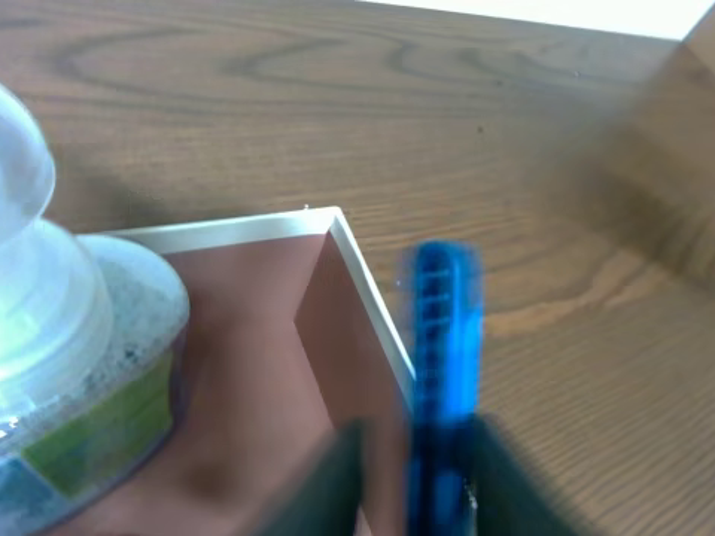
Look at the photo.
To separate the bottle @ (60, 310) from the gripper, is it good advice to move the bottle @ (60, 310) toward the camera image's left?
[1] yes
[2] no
1
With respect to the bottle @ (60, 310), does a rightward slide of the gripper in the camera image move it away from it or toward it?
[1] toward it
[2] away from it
2
